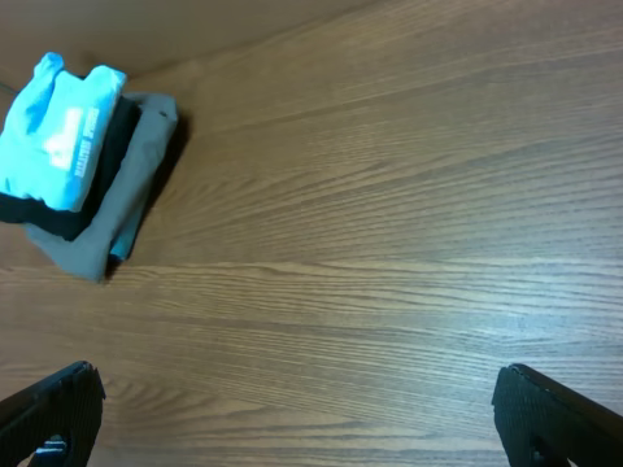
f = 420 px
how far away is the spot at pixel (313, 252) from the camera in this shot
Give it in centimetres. Maybe 50.0 cm.
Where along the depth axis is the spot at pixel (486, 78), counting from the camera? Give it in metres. Roughly 0.475 m from the viewpoint.
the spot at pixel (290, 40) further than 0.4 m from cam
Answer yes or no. Yes
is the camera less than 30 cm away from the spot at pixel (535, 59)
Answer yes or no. No
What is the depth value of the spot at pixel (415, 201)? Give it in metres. Roughly 0.464 m from the viewpoint.
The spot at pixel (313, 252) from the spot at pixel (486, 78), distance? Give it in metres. That's roughly 0.276 m.
